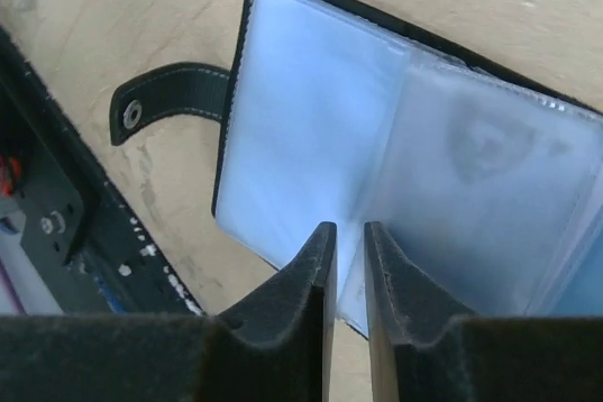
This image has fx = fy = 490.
Operator: Is the card holder at pixel [309, 128] within 3.9 cm of the gripper's line of approach?
Robot: Yes.
Operator: The card holder at pixel [309, 128] — how far ahead of the fingertips along the approach axis? Round it.
Robot: 3 cm.
